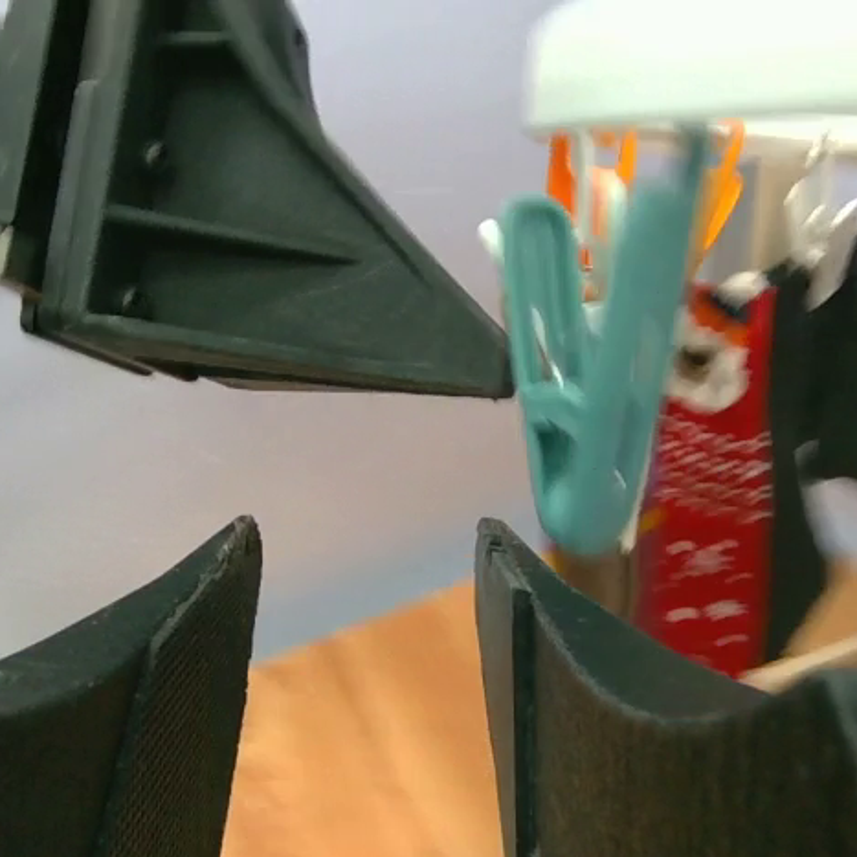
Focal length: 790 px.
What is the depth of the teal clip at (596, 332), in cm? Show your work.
Actual size ≈ 3.0 cm
Endpoints: (507, 316), (671, 346)
Size in the image = √((671 − 507)² + (346 − 316)²) = 167 px
Depth = focal length × actual size ÷ size in the image = 790 × 3.0 ÷ 167 = 14.2 cm
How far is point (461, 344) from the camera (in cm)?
15.2
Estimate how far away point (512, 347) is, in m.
0.151
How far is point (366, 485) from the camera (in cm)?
69.4
